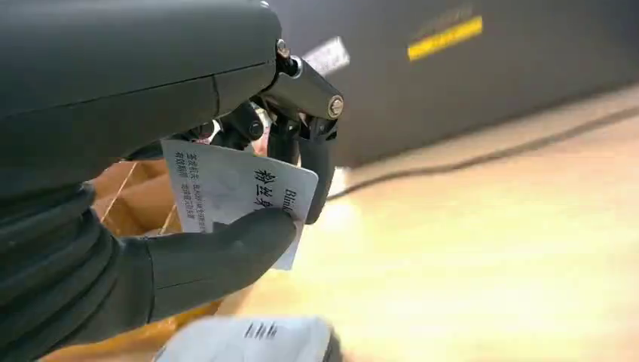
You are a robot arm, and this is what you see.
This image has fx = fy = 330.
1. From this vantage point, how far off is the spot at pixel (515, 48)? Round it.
32 cm
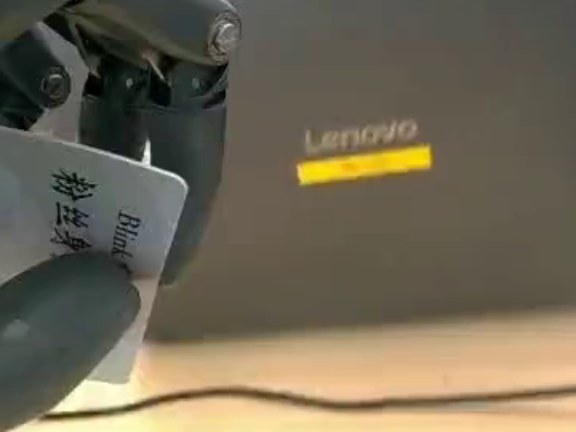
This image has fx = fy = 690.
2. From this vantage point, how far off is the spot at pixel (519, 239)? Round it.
41 cm
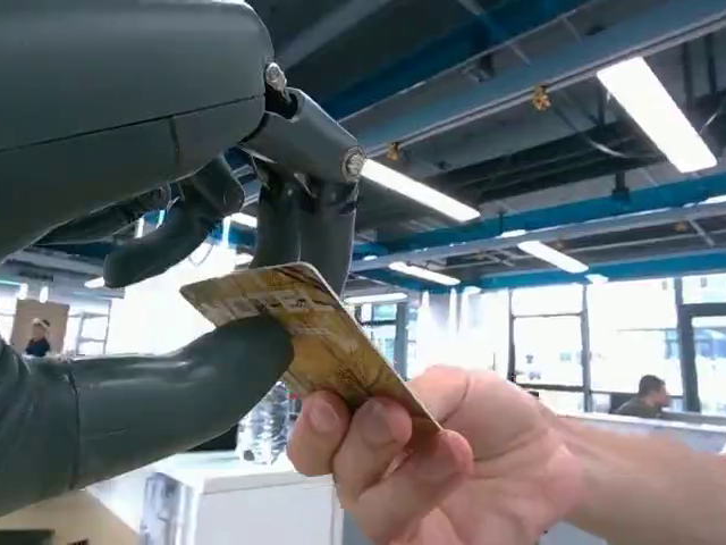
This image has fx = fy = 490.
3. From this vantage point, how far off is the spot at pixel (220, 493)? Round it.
48 cm
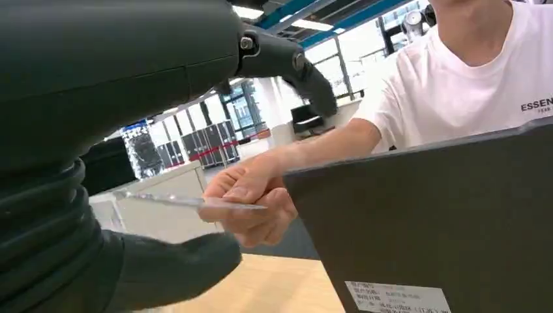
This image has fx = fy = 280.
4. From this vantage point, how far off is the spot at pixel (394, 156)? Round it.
13 cm
